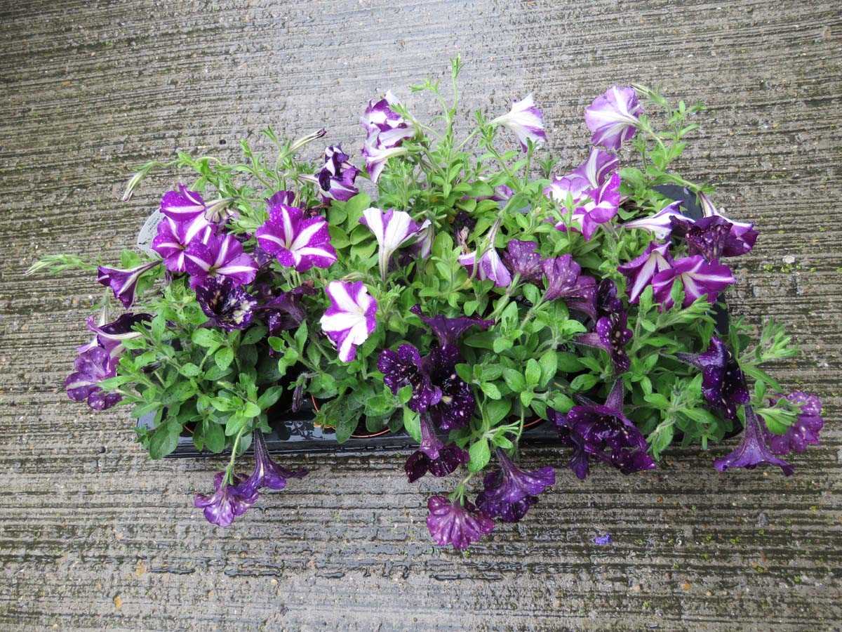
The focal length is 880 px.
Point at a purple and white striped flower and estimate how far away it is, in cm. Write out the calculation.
Location: (349, 317)
Endpoints: (348, 361), (349, 283)
Apparent size = √((349 - 348)² + (361 - 283)²) = 78 px
Actual size ≈ 5.2 cm
Depth = focal length · actual size / apparent size = 880 · 5.2 / 78 = 58.7 cm
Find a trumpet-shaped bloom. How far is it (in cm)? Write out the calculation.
Location: (719, 378)
Endpoints: (704, 350), (736, 418)
Apparent size = √((736 - 704)² + (418 - 350)²) = 75 px
Actual size ≈ 5.1 cm
Depth = focal length · actual size / apparent size = 880 · 5.1 / 75 = 59.8 cm
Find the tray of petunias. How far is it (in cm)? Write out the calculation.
Location: (443, 307)
Endpoints: (37, 271), (774, 324)
Apparent size = √((774 - 37)² + (324 - 271)²) = 739 px
Actual size ≈ 54.7 cm
Depth = focal length · actual size / apparent size = 880 · 54.7 / 739 = 65.1 cm
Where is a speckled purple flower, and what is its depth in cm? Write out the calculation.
Location: (603, 435)
Endpoints: (549, 409), (654, 462)
Apparent size = √((654 - 549)² + (462 - 409)²) = 118 px
Actual size ≈ 8.0 cm
Depth = focal length · actual size / apparent size = 880 · 8.0 / 118 = 59.7 cm
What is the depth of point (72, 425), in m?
0.873
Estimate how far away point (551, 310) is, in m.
0.641
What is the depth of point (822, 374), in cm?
79.2
